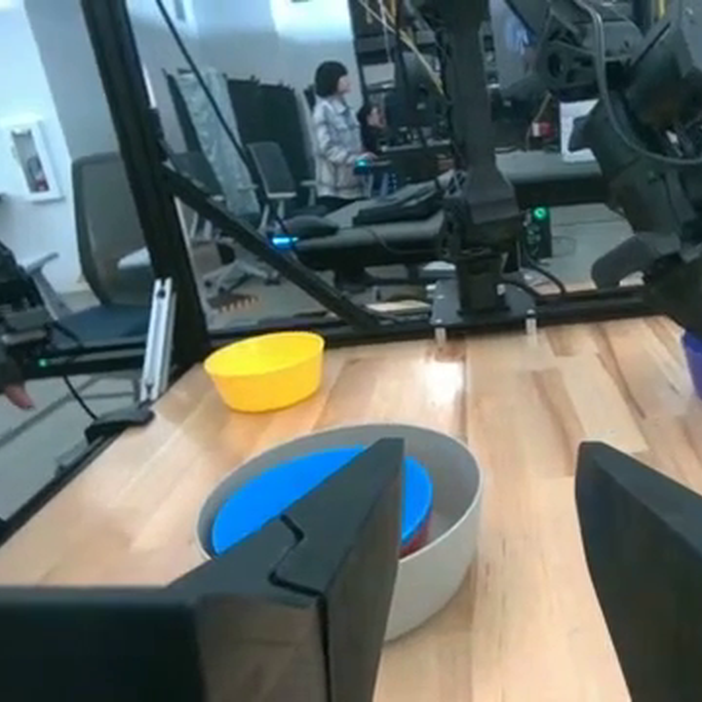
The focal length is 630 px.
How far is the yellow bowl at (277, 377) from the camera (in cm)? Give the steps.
Physical span ≈ 10.8 cm
Opposite edges: (212, 384), (323, 361)
Span in the image = √((323 − 212)² + (384 − 361)²) = 113 px
Depth = focal length × physical span / span in the image = 630 × 10.8 / 113 = 60.2 cm
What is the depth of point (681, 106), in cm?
41.7
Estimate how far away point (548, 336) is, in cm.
73.2
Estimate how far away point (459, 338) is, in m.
0.76
